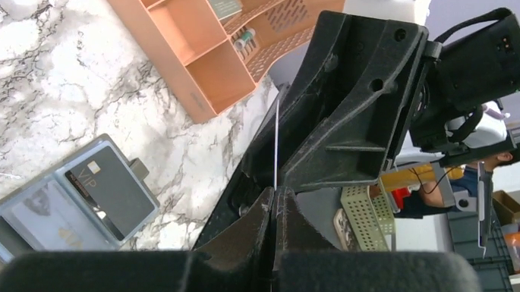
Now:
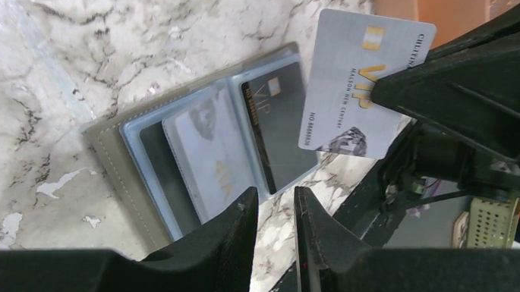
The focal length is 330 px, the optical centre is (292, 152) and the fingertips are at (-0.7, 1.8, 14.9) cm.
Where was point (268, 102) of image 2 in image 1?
[92, 179]
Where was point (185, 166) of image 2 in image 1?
[30, 237]
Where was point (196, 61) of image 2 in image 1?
[23, 169]
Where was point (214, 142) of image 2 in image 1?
[52, 216]
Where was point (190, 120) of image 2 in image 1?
[25, 206]
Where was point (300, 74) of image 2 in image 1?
[115, 153]
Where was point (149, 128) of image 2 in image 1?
out of view
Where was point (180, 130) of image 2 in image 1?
[17, 214]
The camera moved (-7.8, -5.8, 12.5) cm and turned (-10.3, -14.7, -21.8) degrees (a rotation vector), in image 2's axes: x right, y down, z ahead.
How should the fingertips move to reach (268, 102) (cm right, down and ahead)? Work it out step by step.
In image 1: (92, 179)
Lens distortion: small
Without the rotation = (92, 179) rotated by (10.3, 14.7, 21.8) degrees = (204, 66)
Disparity in x = 204 − 268 = -64 px
Pixels from centre = 204 − 292 = -88 px
Depth = (focal length × move right − pixels from centre × move ahead) ÷ disparity = (330 × (-7.8) − (-88) × 12.5) ÷ (-64) = (-2574 − (-1100)) ÷ (-64) = -1474 ÷ (-64) = 23.0 cm
Right of the camera = (x − centre x) × depth ÷ focal length = (268 − 292) × 23.0 ÷ 330 = -1.7 cm
Down from the camera = (y − centre y) × depth ÷ focal length = (102 − 152) × 23.0 ÷ 330 = -3.5 cm
From the fingertips = (right, down, depth) − fingertips = (-1.7, -3.5, 23.0) − (-0.7, 1.8, 14.9) = (-1.0, -5.3, 8.1) cm
Between the fingers? no
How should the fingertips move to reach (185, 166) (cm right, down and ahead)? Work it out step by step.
In image 1: (30, 237)
Lens distortion: small
Without the rotation = (30, 237) rotated by (10.3, 14.7, 21.8) degrees = (146, 97)
Disparity in y = 97 − 166 = -69 px
Pixels from centre = 97 − 152 = -55 px
Depth = (focal length × move down − pixels from centre × move ahead) ÷ disparity = (330 × (-5.8) − (-55) × 12.5) ÷ (-69) = (-1914 − (-687.5)) ÷ (-69) = -1226.5 ÷ (-69) = 17.8 cm
Right of the camera = (x − centre x) × depth ÷ focal length = (185 − 292) × 17.8 ÷ 330 = -5.8 cm
Down from the camera = (y − centre y) × depth ÷ focal length = (166 − 152) × 17.8 ÷ 330 = 0.8 cm
From the fingertips = (right, down, depth) − fingertips = (-5.8, 0.8, 17.8) − (-0.7, 1.8, 14.9) = (-5.1, -1.0, 2.9) cm
Between the fingers? no
